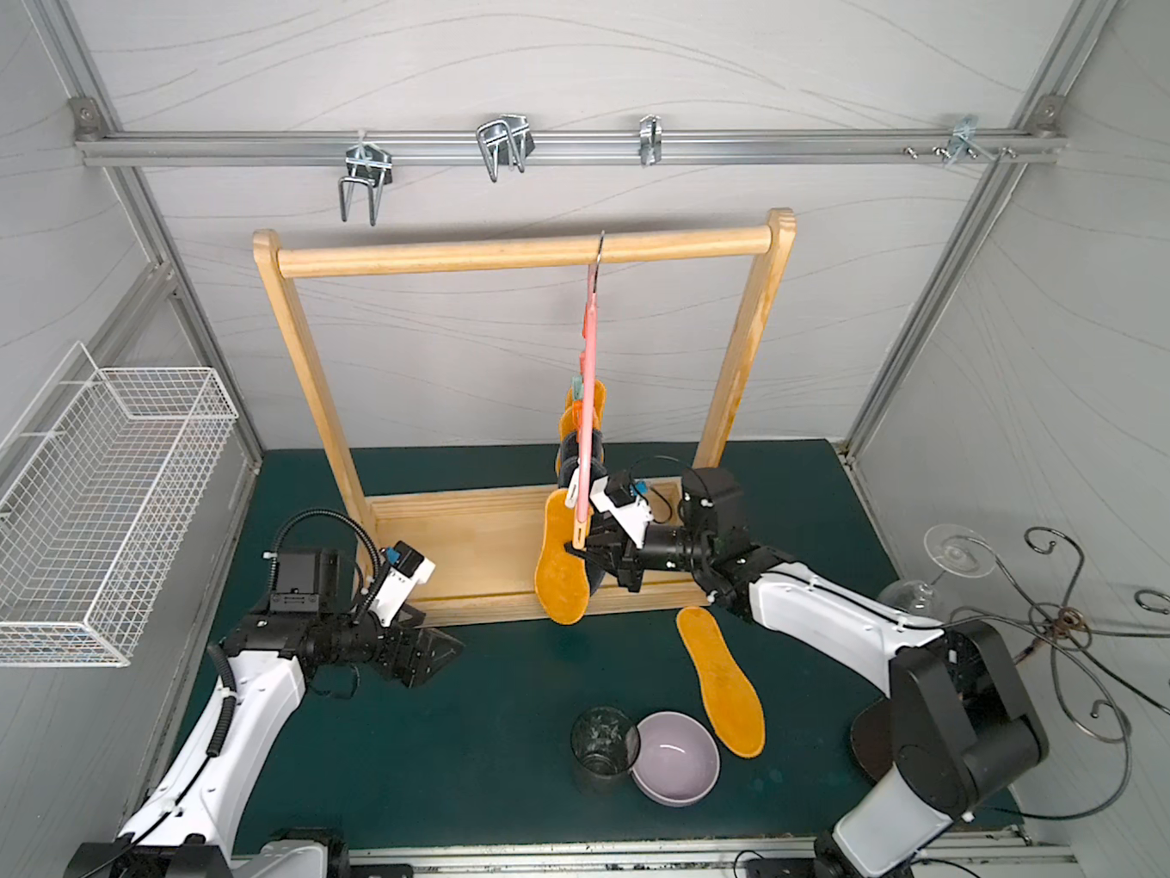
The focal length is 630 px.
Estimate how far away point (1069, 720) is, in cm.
55.5
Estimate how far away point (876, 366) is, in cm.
114.1
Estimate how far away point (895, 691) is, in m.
0.488
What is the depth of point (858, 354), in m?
1.124
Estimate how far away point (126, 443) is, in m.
0.801
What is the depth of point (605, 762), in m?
0.858
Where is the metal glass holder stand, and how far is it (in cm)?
(1070, 634), 63.3 cm
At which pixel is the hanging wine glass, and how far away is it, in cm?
(958, 550), 68.0 cm
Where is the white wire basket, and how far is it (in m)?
(121, 463), 0.776 m
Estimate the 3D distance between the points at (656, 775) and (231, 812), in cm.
54.6
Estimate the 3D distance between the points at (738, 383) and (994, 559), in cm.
33.6
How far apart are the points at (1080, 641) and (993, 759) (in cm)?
25.7
